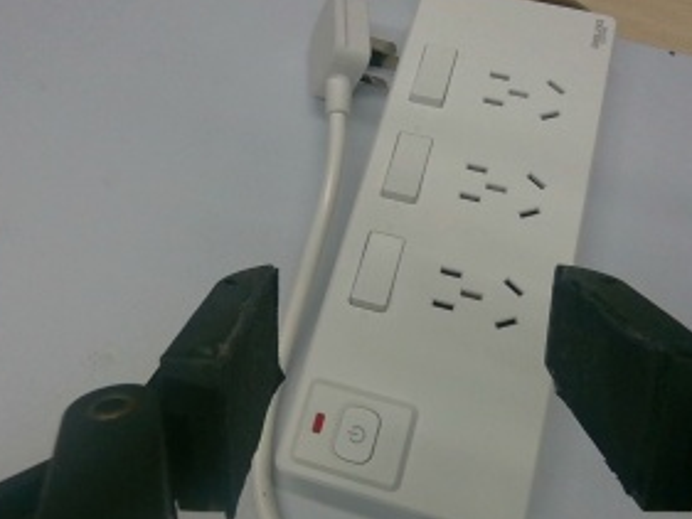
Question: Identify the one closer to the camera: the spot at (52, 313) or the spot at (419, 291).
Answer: The spot at (419, 291).

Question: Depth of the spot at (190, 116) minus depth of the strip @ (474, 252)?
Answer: 0.057 m.

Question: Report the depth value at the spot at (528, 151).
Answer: 0.207 m.

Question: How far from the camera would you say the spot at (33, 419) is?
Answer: 0.215 m.

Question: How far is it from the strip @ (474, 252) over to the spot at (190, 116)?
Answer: 0.147 m.

